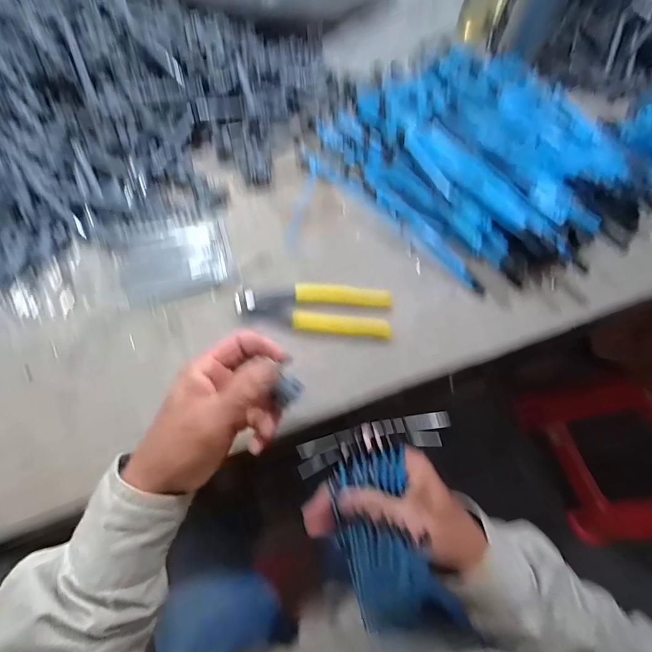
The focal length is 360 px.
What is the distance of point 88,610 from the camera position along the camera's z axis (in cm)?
21.3

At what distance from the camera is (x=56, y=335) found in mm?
386

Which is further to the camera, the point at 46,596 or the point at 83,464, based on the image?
the point at 83,464

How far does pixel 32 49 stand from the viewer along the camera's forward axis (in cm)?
42.1

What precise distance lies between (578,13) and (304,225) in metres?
0.55

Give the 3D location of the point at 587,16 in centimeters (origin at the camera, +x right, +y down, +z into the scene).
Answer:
(39.8, -47.4, 53.1)

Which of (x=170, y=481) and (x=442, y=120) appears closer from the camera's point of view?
(x=170, y=481)

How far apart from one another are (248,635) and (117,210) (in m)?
0.52

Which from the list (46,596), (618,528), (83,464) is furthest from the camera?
(618,528)

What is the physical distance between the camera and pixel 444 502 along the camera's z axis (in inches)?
10.67

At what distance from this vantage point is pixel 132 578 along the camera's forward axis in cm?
23.2

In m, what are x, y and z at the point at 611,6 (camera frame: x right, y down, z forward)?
(0.424, -0.477, 0.516)

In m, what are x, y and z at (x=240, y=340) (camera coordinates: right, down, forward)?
(-0.063, 0.010, 0.264)

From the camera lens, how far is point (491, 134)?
1.464 ft

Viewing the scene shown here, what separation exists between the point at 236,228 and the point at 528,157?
1.184 feet

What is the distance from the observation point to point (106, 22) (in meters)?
0.45

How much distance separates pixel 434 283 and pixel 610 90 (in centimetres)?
43.9

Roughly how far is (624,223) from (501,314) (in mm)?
189

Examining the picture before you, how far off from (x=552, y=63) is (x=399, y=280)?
0.47m

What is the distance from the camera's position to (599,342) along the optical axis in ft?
3.04

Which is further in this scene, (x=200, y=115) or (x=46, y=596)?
(x=200, y=115)

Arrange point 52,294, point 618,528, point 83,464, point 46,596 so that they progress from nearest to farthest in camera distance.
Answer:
1. point 46,596
2. point 83,464
3. point 52,294
4. point 618,528

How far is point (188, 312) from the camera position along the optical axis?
399 millimetres
